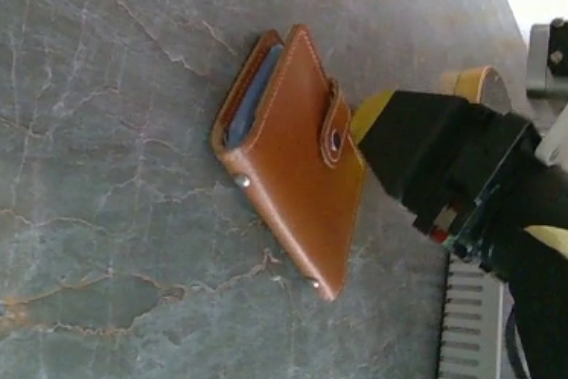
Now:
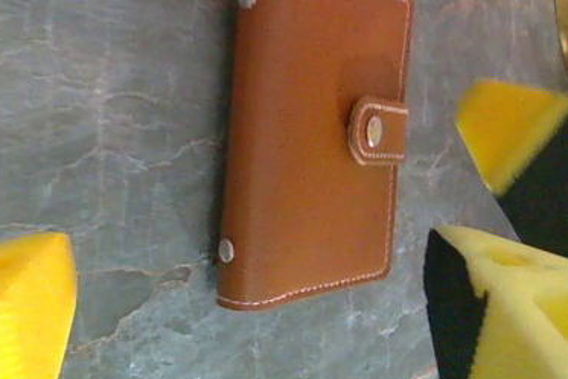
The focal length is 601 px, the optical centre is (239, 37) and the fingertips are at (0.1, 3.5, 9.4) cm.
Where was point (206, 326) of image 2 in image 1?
[190, 342]
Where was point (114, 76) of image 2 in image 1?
[153, 126]
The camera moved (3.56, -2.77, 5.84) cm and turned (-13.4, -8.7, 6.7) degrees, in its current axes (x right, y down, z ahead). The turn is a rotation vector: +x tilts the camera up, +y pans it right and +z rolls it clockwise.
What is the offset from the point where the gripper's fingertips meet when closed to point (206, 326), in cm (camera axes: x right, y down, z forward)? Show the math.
Match in image 1: (190, 342)
Lens distortion: small
Without the rotation = (190, 342) rotated by (13.4, 8.7, -6.7) degrees = (307, 180)
Shift in y = 180 - 326 = -146 px
Pixels from centre = 180 - 37 = 143 px
Depth = (focal length × move down - pixels from centre × move ahead) / shift = (601 × (-2.77) - 143 × 5.84) / (-146) = (-1664.77 - 835.12) / (-146) = -2499.89 / (-146) = 17.1 cm
Right of the camera = (x - centre x) × depth / focal length = (206 - 239) × 17.1 / 601 = -0.9 cm
Down from the camera = (y - centre y) × depth / focal length = (326 - 37) × 17.1 / 601 = 8.2 cm
Offset = (right, down, depth) - fingertips = (-0.9, 8.2, 17.1) - (0.1, 3.5, 9.4) = (-1.0, 4.7, 7.7) cm
Would the fingertips close on that exact spot? no
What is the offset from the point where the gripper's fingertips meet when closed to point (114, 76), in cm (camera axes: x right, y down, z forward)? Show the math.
Match in image 1: (153, 126)
Lens distortion: small
Without the rotation = (153, 126) rotated by (13.4, 8.7, -6.7) degrees = (248, -12)
Shift in x = 248 - 114 = 134 px
Pixels from centre = 248 - 239 = 9 px
Depth = (focal length × move right - pixels from centre × move ahead) / shift = (601 × 3.56 - 9 × 5.84) / 134 = (2139.56 - 52.56) / 134 = 2087 / 134 = 15.6 cm
Right of the camera = (x - centre x) × depth / focal length = (114 - 239) × 15.6 / 601 = -3.2 cm
Down from the camera = (y - centre y) × depth / focal length = (76 - 37) × 15.6 / 601 = 1.0 cm
Offset = (right, down, depth) - fingertips = (-3.2, 1.0, 15.6) - (0.1, 3.5, 9.4) = (-3.3, -2.5, 6.2) cm
Would the fingertips close on that exact spot? no
